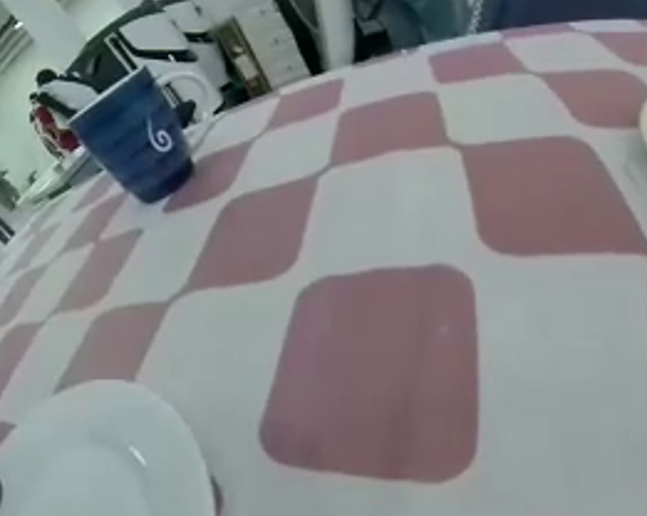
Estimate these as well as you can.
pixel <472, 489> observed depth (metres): 0.09
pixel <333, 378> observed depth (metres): 0.13
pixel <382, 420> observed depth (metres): 0.11
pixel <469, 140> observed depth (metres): 0.22
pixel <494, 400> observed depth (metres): 0.11
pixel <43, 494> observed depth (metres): 0.10
